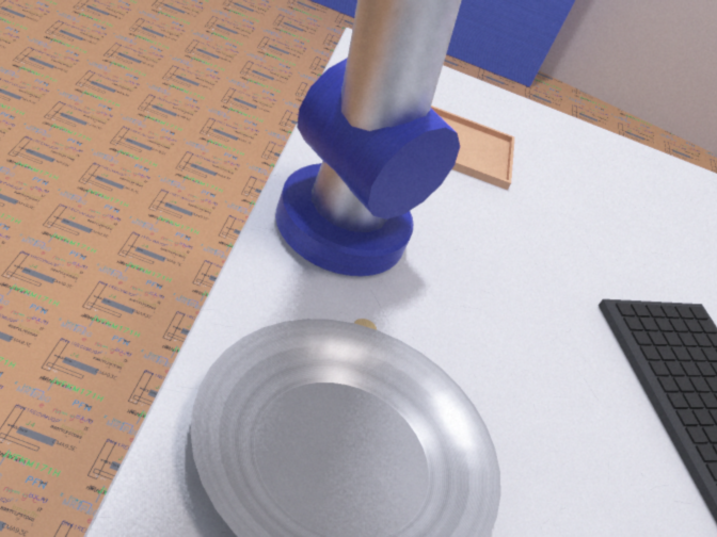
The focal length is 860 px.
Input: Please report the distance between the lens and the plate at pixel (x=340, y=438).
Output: 67.6 centimeters
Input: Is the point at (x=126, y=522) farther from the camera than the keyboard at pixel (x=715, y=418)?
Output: no
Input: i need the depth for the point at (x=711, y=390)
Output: 84.1 centimeters
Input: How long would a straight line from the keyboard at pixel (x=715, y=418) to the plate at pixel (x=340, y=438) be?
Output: 37.3 centimeters
